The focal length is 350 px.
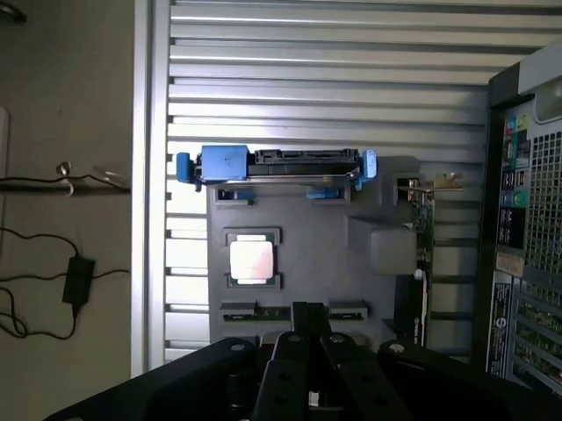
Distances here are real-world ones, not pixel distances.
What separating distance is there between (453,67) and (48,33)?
139.3cm

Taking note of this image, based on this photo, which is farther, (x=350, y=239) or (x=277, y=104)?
(x=277, y=104)

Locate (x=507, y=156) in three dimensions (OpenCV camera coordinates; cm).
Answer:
(21.6, -5.5, 32.4)

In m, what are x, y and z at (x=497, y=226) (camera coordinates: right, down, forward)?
(0.214, 0.012, 0.337)

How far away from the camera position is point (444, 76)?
35.2cm

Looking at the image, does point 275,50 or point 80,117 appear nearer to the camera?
point 275,50

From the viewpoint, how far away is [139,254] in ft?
1.191

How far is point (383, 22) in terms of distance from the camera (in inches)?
13.86

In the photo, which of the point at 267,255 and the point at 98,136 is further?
the point at 98,136

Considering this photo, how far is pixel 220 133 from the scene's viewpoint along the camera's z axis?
0.360 metres

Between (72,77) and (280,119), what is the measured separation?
3.872 feet

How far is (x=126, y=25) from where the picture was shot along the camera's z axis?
1.189 m

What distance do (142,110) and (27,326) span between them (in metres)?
1.266

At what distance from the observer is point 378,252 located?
0.216 meters

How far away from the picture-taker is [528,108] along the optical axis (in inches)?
11.86

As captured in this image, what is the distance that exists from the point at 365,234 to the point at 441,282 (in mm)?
167

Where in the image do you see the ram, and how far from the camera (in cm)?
[263,311], 34.8 cm

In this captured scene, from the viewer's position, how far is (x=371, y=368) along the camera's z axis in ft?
0.295
